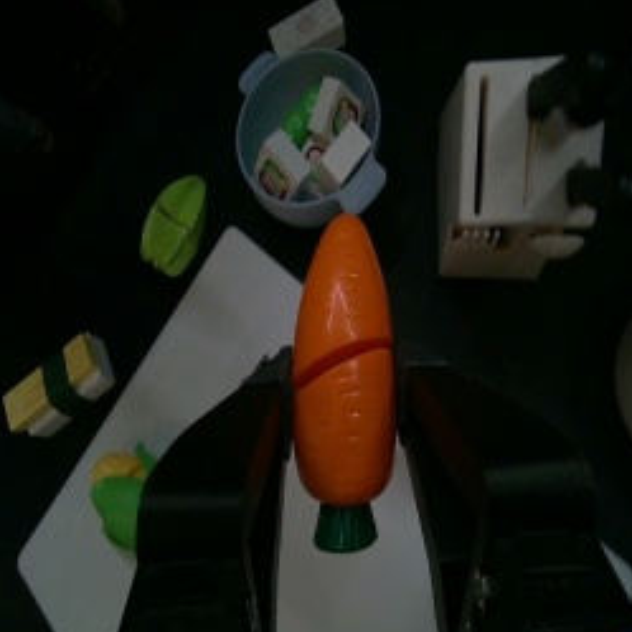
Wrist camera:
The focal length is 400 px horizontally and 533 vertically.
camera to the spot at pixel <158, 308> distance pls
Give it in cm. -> 36.5 cm
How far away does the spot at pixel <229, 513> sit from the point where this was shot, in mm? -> 71 mm
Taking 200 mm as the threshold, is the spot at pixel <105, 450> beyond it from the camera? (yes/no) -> yes
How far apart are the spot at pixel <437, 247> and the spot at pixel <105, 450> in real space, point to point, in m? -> 0.303 m
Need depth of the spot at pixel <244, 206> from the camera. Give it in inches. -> 14.9 in
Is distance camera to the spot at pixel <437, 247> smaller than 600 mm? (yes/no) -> yes
